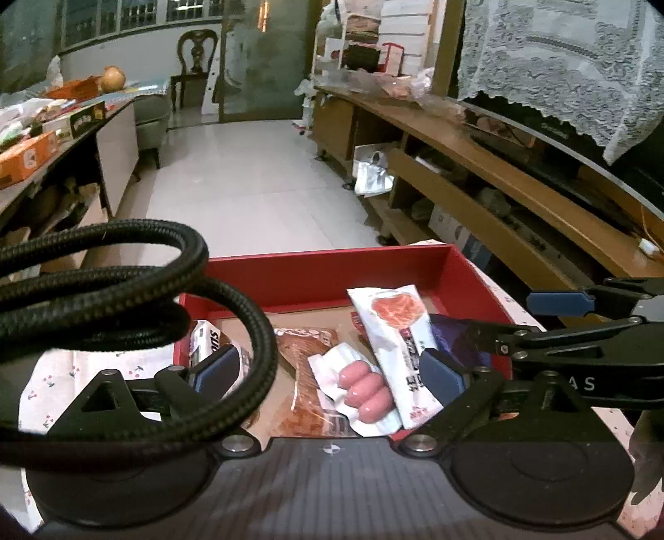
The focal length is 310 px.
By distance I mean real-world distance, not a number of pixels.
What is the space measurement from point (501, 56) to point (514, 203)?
0.435m

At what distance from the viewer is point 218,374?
0.107m

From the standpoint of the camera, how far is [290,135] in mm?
1881

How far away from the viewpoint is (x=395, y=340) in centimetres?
24.8

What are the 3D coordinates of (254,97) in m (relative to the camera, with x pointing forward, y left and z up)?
(2.153, 0.638, 1.477)

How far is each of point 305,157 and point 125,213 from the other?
94.1 centimetres

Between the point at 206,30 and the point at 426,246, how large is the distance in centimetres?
363.4

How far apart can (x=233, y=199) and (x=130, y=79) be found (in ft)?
9.389

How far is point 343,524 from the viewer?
1.52 inches

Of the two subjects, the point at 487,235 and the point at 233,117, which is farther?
the point at 233,117

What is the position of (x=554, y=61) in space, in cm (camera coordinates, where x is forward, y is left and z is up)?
(42.8, -49.8, 49.2)

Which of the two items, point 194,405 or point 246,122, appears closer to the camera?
point 194,405

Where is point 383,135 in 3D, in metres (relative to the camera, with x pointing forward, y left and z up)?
(1.104, -0.195, 0.560)

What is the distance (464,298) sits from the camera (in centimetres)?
31.9

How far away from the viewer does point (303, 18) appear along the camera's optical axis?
184.3 centimetres

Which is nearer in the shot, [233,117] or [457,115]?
[457,115]

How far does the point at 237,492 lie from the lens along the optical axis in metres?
0.045

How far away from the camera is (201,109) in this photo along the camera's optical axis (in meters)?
2.501

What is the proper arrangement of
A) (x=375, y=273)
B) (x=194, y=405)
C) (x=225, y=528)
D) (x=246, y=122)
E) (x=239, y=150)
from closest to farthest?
(x=225, y=528) < (x=194, y=405) < (x=375, y=273) < (x=239, y=150) < (x=246, y=122)

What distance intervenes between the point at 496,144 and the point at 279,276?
0.668 meters

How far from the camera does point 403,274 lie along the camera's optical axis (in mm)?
342

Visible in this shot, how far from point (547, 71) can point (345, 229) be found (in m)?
0.779

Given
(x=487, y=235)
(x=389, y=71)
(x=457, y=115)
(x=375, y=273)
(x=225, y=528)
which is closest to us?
(x=225, y=528)
